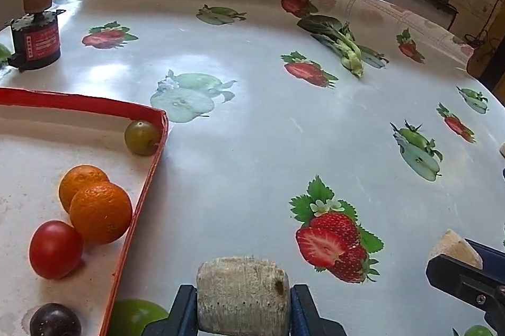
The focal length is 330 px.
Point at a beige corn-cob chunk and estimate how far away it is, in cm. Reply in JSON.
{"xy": [242, 299], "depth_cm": 10.3}
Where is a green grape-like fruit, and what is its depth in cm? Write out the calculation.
Position in the image: (142, 136)
Edges: (138, 155), (146, 121)
Size in pixels = sqrt((146 - 138)^2 + (155 - 121)^2) = 35 px
True size: about 2.6 cm
Distance from the camera = focal length * true size / size in pixels = 330 * 2.6 / 35 = 24.5 cm
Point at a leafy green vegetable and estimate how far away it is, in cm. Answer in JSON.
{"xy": [340, 39], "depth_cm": 45.9}
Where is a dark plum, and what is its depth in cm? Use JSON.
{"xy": [55, 328], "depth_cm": 13.5}
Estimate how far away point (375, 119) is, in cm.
36.0
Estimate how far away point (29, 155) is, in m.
0.219
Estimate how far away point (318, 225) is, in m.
0.242
